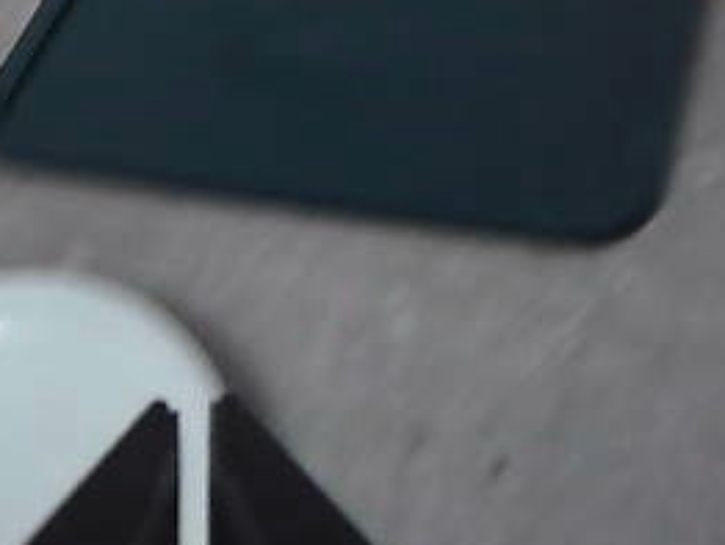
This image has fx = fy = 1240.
The estimated depth of the spot at (657,322) from the camera is 380 mm.
The estimated depth of the spot at (413,349) from the camera is 392 mm.
The estimated depth of the spot at (84,214) from the camera is 453 mm.
The estimated depth of the spot at (272,217) from the camera is 433 mm.
The estimated depth of the spot at (236,327) from the camera is 410 mm.
The estimated depth of the spot at (289,253) from the camera is 422 mm.
The distance between the camera and the spot at (84,535) comes out to 94 mm.
The real-world distance between the spot at (657,322) and the spot at (84,214) is approximately 203 mm.
